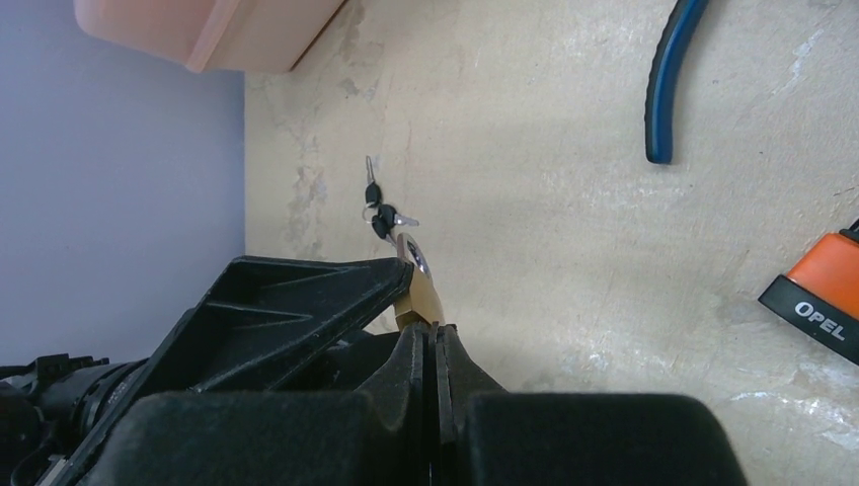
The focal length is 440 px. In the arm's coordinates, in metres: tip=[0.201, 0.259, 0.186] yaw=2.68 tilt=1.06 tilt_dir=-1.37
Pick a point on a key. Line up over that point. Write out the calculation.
Key: at (374, 191)
Spot straight below the gripper: (645, 281)
Gap right in the picture ≈ -0.260 m
Gap up in the picture ≈ 0.066 m
Picture right, in the arm's axes = (cos(yaw), sin(yaw)) = (cos(2.68), sin(2.68)) = (-0.895, 0.445)
Picture up, in the arm's axes = (-sin(yaw), cos(yaw)) = (-0.445, -0.895)
Move = gap right * picture right + gap up * picture up = -0.260 * (-0.895, 0.445) + 0.066 * (-0.445, -0.895) = (0.203, -0.175) m
Goal = tip + move = (0.201, 0.259) + (0.203, -0.175) = (0.404, 0.084) m
Distance to move = sqrt(0.203^2 + (-0.175)^2) = 0.268 m
Already lined up (within 0.02 m)? 0.268 >= 0.02, so no
